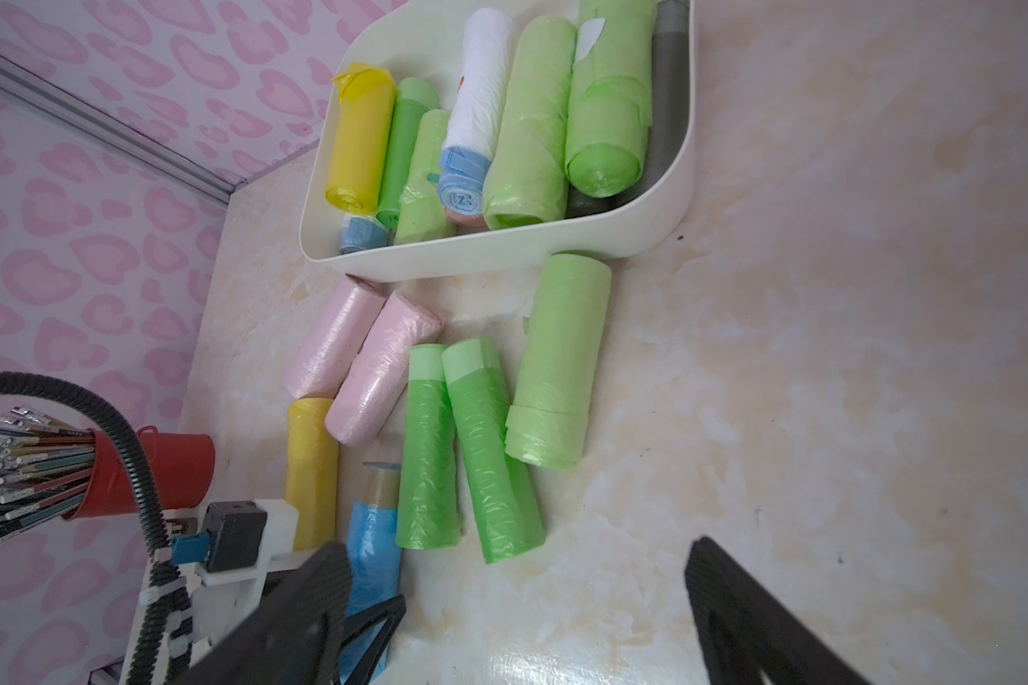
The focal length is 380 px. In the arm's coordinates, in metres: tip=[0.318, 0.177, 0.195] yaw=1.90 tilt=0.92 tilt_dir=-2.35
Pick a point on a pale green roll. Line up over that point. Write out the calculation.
Pale green roll: at (547, 417)
Going straight down, the gripper lands at: (656, 517)
Offset right in the picture ≈ -0.052 m
Offset up in the picture ≈ 0.056 m
Picture right, in the arm's axes = (cos(yaw), sin(yaw)) = (cos(1.90), sin(1.90)) = (-0.323, 0.946)
Picture up, in the arm's axes = (-sin(yaw), cos(yaw)) = (-0.946, -0.323)
Move = offset right · picture right + offset up · picture up = -0.052 · (-0.323, 0.946) + 0.056 · (-0.946, -0.323) = (-0.036, -0.067) m
Target = tip + move = (0.318, 0.177) + (-0.036, -0.067) = (0.282, 0.110) m
Length of the move = √((-0.036)² + (-0.067)²) = 0.076 m
Lined up already (within 0.02 m)? 0.076 ≥ 0.02, so no
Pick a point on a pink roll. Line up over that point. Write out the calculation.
Pink roll: at (315, 376)
Going straight down, the gripper lands at: (656, 517)
Offset right in the picture ≈ -0.303 m
Offset up in the picture ≈ 0.110 m
Picture right, in the arm's axes = (cos(yaw), sin(yaw)) = (cos(1.90), sin(1.90)) = (-0.323, 0.946)
Picture up, in the arm's axes = (-sin(yaw), cos(yaw)) = (-0.946, -0.323)
Move = offset right · picture right + offset up · picture up = -0.303 · (-0.323, 0.946) + 0.110 · (-0.946, -0.323) = (-0.006, -0.322) m
Target = tip + move = (0.318, 0.177) + (-0.006, -0.322) = (0.312, -0.145) m
Length of the move = √((-0.006)² + (-0.322)²) = 0.322 m
Lined up already (within 0.02 m)? 0.322 ≥ 0.02, so no
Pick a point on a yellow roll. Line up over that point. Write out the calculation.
Yellow roll: at (364, 83)
Going straight down, the gripper lands at: (656, 517)
Offset right in the picture ≈ -0.214 m
Offset up in the picture ≈ 0.363 m
Picture right, in the arm's axes = (cos(yaw), sin(yaw)) = (cos(1.90), sin(1.90)) = (-0.323, 0.946)
Picture up, in the arm's axes = (-sin(yaw), cos(yaw)) = (-0.946, -0.323)
Move = offset right · picture right + offset up · picture up = -0.214 · (-0.323, 0.946) + 0.363 · (-0.946, -0.323) = (-0.274, -0.320) m
Target = tip + move = (0.318, 0.177) + (-0.274, -0.320) = (0.044, -0.143) m
Length of the move = √((-0.274)² + (-0.320)²) = 0.421 m
Lined up already (within 0.02 m)? 0.421 ≥ 0.02, so no
